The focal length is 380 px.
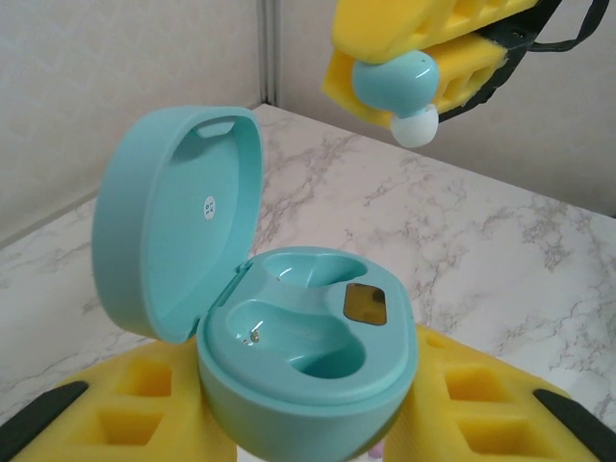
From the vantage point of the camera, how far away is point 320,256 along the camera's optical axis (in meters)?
0.097

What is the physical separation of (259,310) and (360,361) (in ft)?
0.076

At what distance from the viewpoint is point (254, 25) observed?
2.511 feet

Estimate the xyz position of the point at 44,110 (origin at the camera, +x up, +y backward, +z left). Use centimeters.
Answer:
(15.6, -48.4, 33.8)

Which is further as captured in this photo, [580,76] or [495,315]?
[580,76]

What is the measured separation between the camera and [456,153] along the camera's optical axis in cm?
73.4

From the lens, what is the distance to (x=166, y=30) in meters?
0.593

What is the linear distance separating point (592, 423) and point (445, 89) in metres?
0.092

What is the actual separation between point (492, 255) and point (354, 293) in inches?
19.27

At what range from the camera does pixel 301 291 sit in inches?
3.29

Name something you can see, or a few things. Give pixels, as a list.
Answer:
- cyan case (308, 371)

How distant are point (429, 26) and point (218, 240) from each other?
0.230ft

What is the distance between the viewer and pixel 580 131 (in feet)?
1.990

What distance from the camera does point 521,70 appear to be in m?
0.606

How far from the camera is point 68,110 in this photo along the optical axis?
0.511 metres

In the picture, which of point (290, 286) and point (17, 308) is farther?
point (17, 308)

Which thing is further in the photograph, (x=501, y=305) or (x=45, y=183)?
(x=45, y=183)

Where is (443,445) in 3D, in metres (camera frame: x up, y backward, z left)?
(-0.030, -0.052, -0.019)
